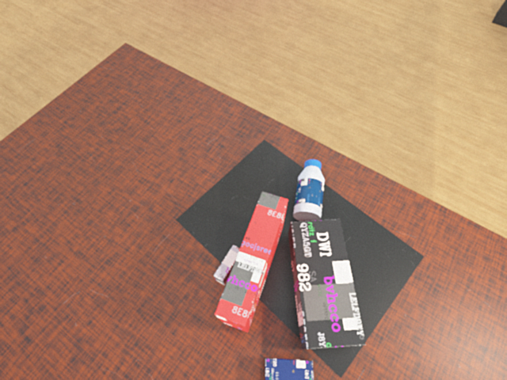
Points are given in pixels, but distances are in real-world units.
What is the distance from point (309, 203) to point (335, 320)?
17.9cm.
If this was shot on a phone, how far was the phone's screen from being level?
27 deg.
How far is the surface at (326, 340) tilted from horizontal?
0 deg.
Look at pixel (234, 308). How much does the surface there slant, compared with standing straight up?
90 deg.
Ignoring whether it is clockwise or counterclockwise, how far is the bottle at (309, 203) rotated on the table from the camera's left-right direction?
80 deg.
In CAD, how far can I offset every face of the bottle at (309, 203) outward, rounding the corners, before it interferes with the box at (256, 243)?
2.5cm.
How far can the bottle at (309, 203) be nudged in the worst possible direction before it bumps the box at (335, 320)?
1.3cm.
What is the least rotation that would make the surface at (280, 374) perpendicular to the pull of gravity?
0 deg.
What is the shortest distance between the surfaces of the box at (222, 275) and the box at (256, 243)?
0.9cm.
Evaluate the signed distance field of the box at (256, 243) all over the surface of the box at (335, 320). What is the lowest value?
1.1cm.
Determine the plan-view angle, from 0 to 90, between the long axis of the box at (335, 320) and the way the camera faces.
2 deg.
